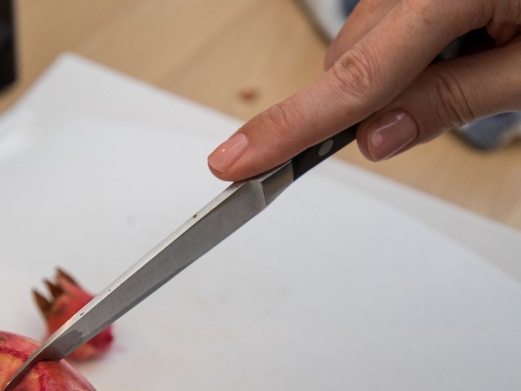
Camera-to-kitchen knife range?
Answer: 386 millimeters
